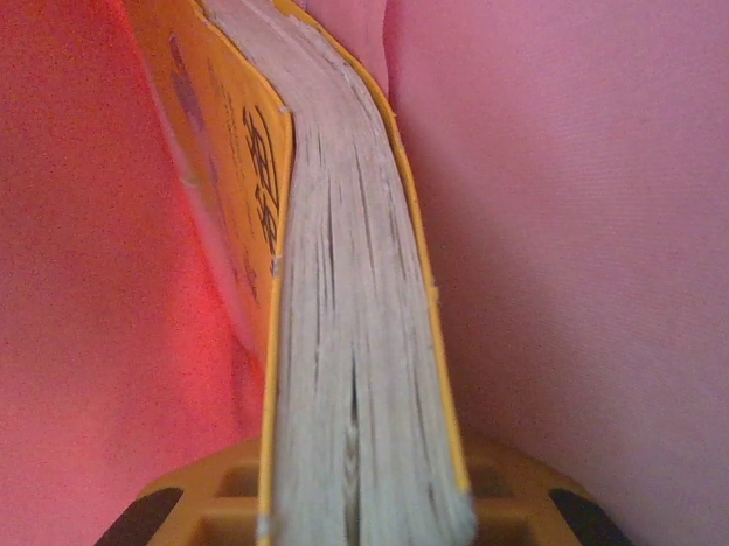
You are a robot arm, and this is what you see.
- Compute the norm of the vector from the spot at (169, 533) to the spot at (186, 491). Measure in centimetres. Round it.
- around 1 centimetre
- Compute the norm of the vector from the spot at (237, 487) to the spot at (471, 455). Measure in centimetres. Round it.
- around 4 centimetres
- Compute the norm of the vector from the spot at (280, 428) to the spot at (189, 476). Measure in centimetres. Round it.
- around 3 centimetres
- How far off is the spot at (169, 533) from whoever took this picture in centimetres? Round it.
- around 5 centimetres
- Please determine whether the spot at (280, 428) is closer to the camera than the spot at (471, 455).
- yes
